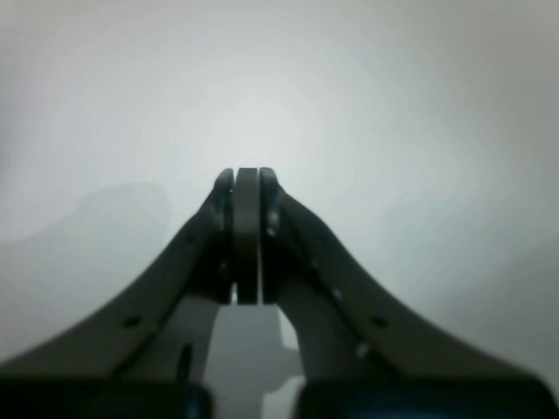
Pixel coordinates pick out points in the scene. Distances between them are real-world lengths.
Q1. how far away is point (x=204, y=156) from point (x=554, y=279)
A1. 233mm.

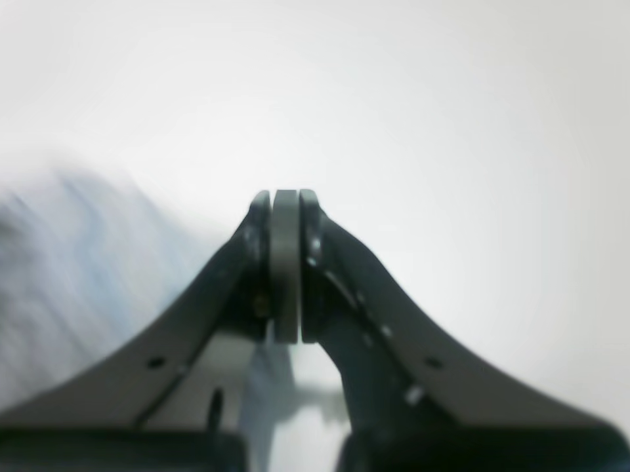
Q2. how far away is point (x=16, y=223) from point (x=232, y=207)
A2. 148mm.

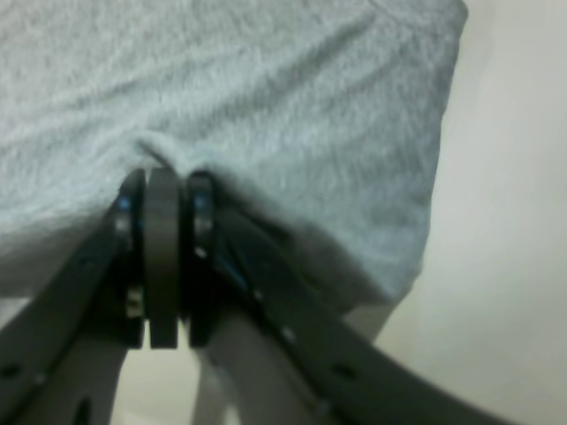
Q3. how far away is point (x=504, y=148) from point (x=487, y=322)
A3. 84mm.

